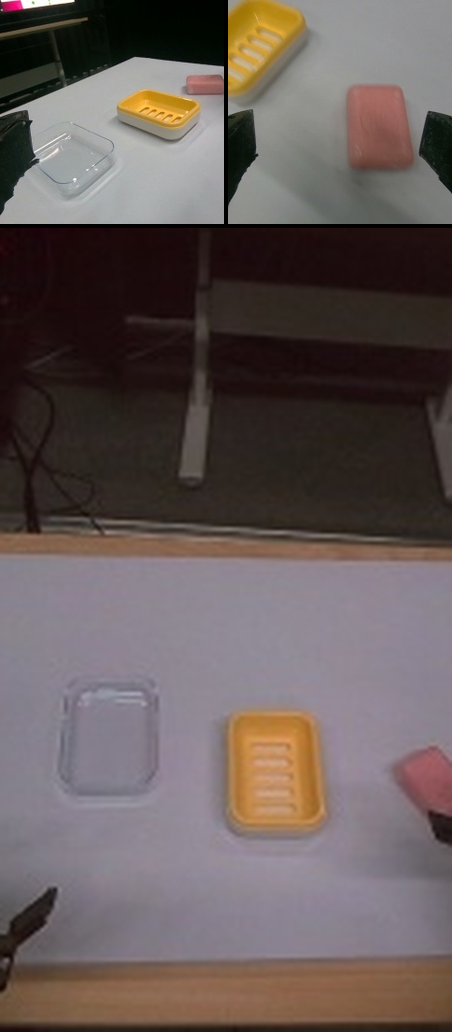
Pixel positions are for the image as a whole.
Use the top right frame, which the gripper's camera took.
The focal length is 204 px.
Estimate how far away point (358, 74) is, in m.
0.236
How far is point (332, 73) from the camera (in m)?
0.239
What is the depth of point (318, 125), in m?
0.210
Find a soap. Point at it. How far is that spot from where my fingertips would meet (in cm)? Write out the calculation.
Where the fingertips would meet: pixel (333, 123), depth: about 11.2 cm
Soap: pixel (379, 125), depth: about 17.5 cm
Ahead = object depth - fingertip depth = 17.5 - 11.2 = 6.3 cm
Right of the fingertips: about 4.5 cm
Down from the fingertips: about 0.5 cm
Distance = sqrt(ahead^2 + right^2 + down^2) = sqrt(6.3^2 + 4.5^2 + 0.5^2) = 7.8 cm
